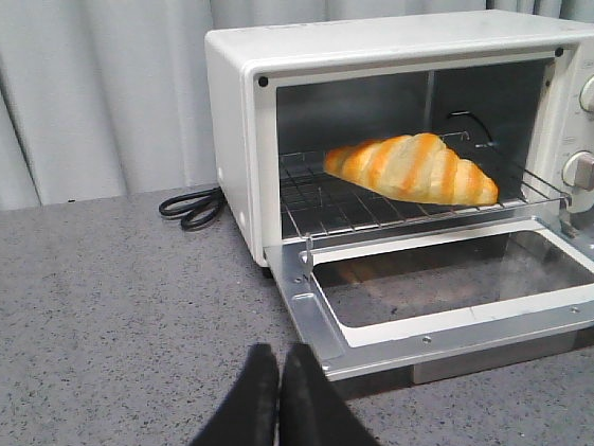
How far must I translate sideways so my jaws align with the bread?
Right by 0.110 metres.
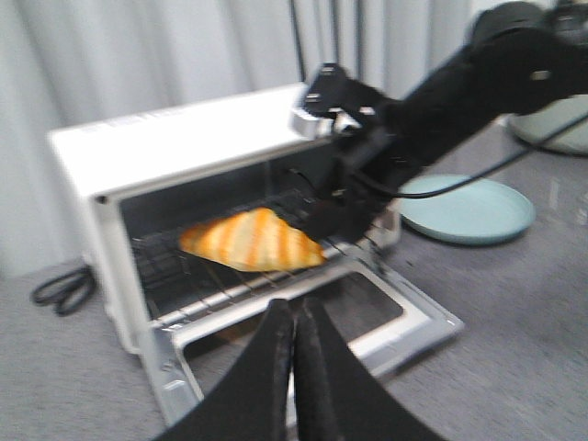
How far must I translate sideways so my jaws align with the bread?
Left by 0.040 metres.
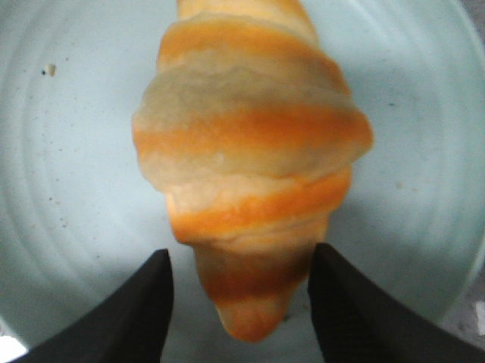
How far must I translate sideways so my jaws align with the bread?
Right by 0.001 metres.
